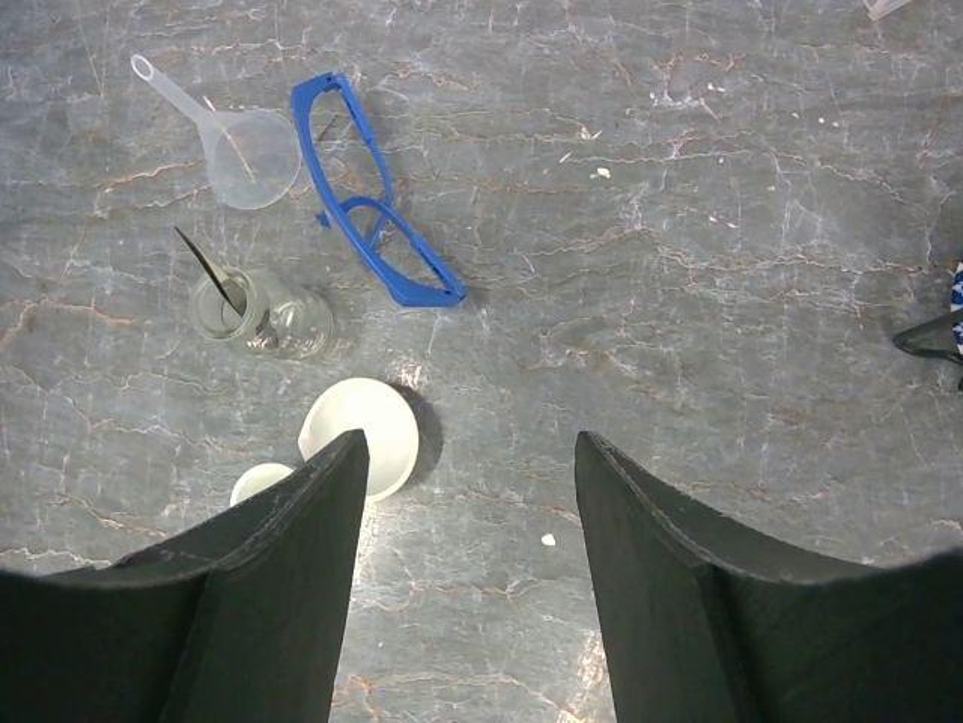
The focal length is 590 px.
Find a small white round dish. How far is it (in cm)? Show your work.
Position in the image: (358, 402)
Edges: (315, 402), (414, 465)
Apparent size = sqrt((414 - 315)^2 + (465 - 402)^2) = 117 px
True size: about 6.4 cm
Depth = focal length * true size / apparent size = 590 * 6.4 / 117 = 32.3 cm
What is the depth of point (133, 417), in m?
0.36
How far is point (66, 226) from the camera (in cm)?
37.9
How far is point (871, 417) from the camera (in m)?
0.29
